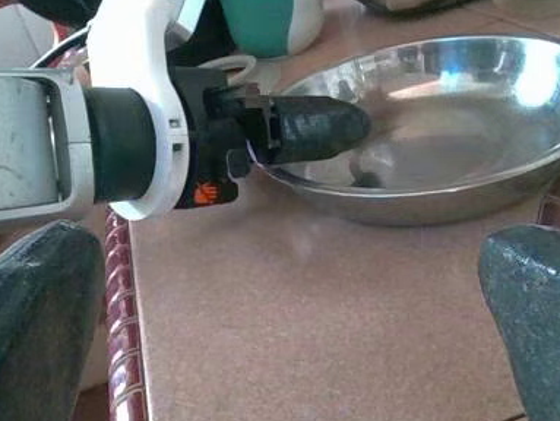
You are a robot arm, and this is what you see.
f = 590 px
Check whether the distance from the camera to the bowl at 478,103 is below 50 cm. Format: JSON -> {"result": true}
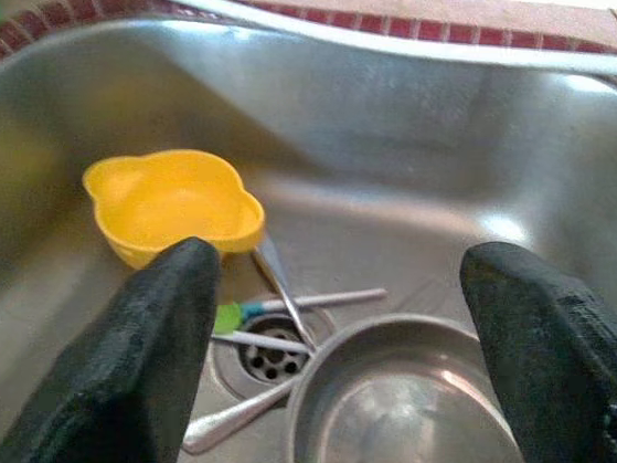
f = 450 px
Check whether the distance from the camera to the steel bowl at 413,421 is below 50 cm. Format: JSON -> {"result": true}
